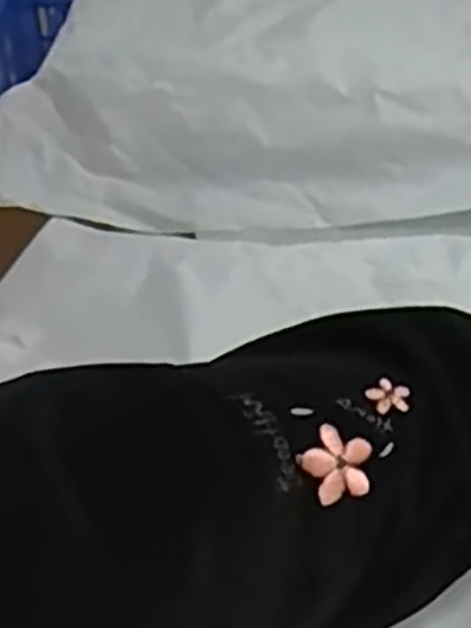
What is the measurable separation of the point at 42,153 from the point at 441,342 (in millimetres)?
330

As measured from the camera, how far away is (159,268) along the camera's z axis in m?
0.472

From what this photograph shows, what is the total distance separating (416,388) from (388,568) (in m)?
0.061

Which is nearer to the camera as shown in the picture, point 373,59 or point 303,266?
point 303,266

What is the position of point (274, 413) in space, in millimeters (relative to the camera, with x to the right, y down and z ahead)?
(12, 30, 279)

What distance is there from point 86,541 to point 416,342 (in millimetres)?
142

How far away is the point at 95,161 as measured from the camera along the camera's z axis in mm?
577

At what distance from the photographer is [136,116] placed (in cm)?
57.3

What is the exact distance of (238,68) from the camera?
568mm

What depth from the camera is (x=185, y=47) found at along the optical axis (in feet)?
1.928

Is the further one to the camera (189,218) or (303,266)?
(189,218)

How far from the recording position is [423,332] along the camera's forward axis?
1.085 feet

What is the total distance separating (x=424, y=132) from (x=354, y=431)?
329mm

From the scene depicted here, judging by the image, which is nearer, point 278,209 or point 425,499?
point 425,499

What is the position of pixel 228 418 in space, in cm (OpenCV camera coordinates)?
(-0.2, 3.1, 27.5)

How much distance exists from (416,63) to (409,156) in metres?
0.063

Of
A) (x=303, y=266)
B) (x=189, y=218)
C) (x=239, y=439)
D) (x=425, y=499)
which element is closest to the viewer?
(x=239, y=439)

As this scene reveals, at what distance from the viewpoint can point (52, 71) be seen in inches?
22.94

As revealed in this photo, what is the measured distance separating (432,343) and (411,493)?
59mm

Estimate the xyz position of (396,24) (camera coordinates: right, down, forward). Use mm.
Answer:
(109, -196, 597)

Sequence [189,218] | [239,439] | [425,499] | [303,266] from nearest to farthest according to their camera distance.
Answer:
[239,439]
[425,499]
[303,266]
[189,218]

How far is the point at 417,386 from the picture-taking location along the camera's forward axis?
1.013 ft

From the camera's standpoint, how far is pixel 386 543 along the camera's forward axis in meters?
0.297
